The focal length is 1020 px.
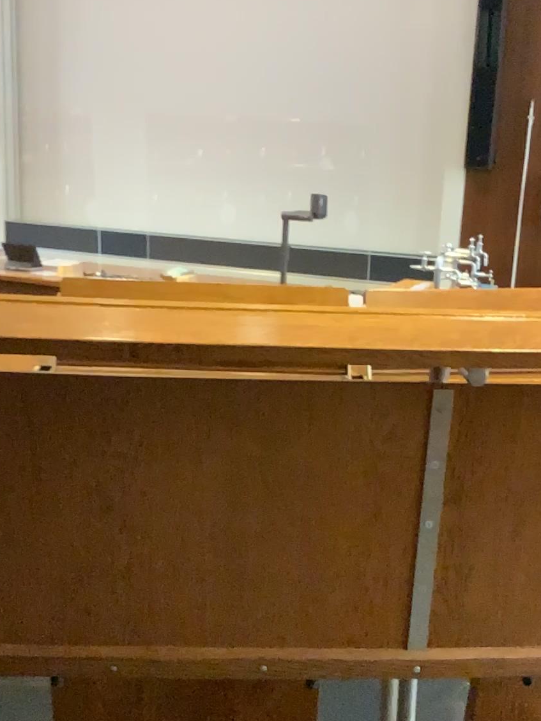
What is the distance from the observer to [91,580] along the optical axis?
1.41 m

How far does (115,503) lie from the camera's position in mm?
1377

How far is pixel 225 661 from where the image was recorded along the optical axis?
1444mm

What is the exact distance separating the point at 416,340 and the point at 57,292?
0.43 m

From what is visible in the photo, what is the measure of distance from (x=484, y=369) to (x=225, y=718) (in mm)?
749

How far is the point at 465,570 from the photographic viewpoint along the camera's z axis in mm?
1433

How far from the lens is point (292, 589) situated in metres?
1.43

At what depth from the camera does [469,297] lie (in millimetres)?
1305

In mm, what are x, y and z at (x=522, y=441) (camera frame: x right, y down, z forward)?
(340, 109, 1375)

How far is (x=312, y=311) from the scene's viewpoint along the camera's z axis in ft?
4.04

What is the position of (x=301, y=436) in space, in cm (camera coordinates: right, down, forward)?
(4, 10, 135)

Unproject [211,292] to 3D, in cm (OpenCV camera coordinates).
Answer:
(-7, -8, 127)

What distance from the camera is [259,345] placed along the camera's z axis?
1179 mm

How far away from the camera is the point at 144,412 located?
4.38 feet
